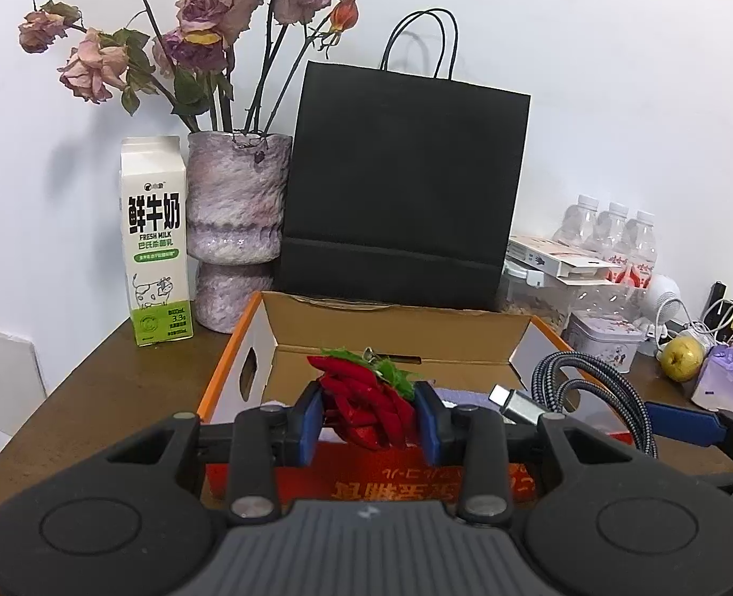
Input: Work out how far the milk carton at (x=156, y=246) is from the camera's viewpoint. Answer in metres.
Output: About 0.383 m.
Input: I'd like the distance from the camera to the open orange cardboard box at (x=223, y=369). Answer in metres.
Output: Close to 0.274 m.
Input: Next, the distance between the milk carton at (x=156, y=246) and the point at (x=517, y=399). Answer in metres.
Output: The distance is about 0.382 m.
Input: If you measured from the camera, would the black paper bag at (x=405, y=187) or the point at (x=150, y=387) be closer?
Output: Looks like the point at (x=150, y=387).
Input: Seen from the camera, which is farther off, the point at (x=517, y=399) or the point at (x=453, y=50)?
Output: The point at (x=453, y=50) is further away.
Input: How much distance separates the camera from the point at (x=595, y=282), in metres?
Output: Estimated at 0.409 m.
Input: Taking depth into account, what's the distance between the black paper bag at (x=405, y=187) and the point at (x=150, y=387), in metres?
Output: Estimated: 0.337 m.
